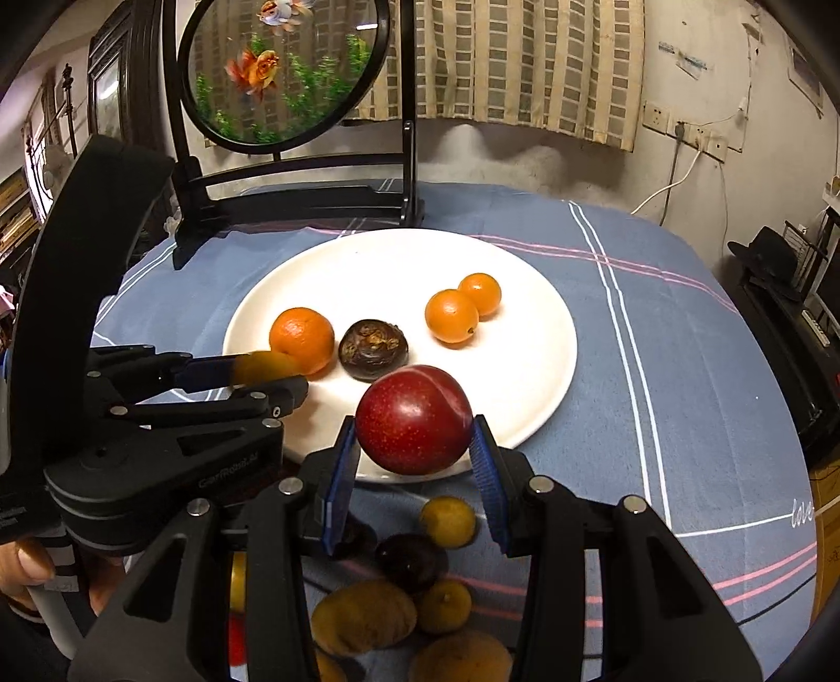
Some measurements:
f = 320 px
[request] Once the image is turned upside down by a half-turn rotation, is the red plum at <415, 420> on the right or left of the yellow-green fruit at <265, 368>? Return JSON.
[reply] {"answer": "left"}
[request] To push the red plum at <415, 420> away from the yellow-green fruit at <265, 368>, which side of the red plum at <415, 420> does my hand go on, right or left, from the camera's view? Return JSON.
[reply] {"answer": "left"}
